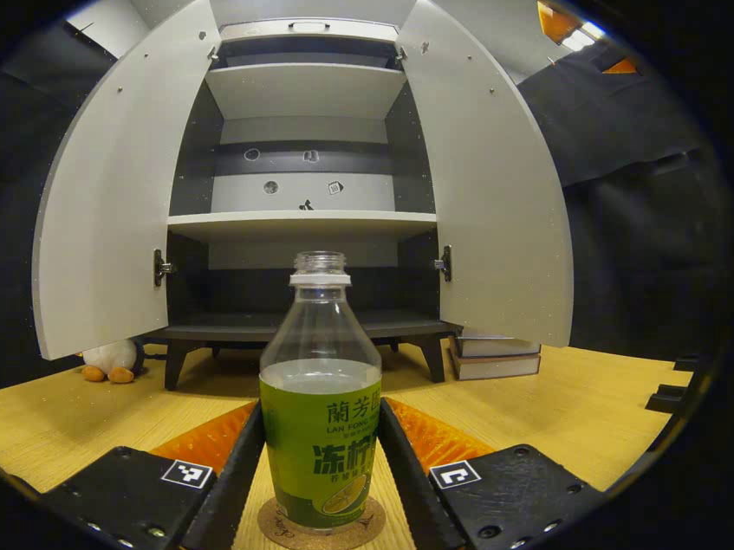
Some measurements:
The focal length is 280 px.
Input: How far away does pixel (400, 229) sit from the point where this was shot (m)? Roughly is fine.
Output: approximately 0.51 metres
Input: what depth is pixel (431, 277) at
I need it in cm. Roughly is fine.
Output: approximately 49 centimetres
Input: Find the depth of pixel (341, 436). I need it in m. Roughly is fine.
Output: approximately 0.10 metres
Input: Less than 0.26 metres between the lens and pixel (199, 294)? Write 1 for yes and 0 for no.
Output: 0
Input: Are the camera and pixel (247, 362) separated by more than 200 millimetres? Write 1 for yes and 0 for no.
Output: 1
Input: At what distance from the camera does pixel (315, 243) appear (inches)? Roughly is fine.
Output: approximately 25 inches
